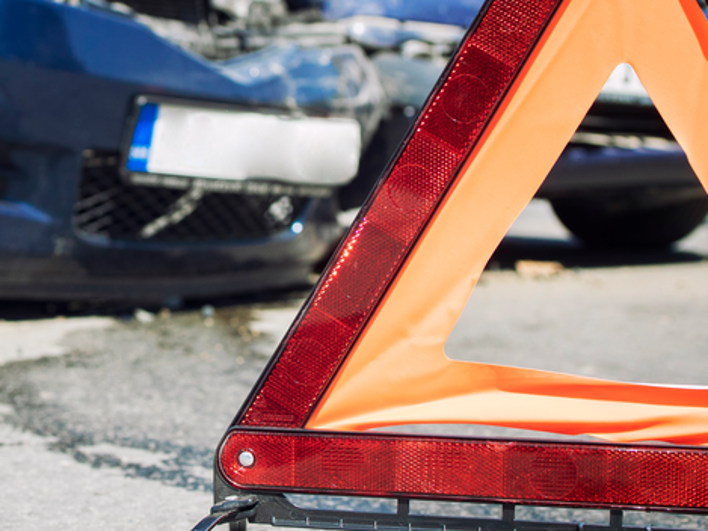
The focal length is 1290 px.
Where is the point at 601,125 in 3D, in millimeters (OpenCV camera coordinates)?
(826, -470, 4416)

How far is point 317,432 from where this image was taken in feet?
5.13

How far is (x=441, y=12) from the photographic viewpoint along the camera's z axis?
4.13 meters

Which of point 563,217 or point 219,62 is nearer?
point 219,62

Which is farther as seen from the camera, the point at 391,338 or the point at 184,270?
the point at 184,270

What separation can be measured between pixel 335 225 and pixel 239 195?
0.39m

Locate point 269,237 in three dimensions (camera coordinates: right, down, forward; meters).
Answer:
(-0.23, -0.08, 3.56)

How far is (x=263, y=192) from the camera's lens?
3.35 m

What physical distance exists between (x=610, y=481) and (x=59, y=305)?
2403 millimetres

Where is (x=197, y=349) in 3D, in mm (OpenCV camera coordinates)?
(-380, 203, 3126)

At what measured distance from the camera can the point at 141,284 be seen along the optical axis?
331 centimetres

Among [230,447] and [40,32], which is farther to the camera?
[40,32]

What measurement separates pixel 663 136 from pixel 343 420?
3155mm

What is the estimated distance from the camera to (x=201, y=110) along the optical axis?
10.4 ft

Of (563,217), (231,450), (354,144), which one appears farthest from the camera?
(563,217)

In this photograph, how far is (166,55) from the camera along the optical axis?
311 cm

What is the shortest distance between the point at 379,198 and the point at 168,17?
218 centimetres

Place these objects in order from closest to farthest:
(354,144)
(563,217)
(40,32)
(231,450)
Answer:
(231,450), (40,32), (354,144), (563,217)

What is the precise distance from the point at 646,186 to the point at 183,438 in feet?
8.84

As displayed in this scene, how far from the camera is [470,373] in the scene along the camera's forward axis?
1.63 meters

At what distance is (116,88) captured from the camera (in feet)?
9.89

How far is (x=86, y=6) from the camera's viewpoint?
10.2ft

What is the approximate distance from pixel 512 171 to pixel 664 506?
16.7 inches
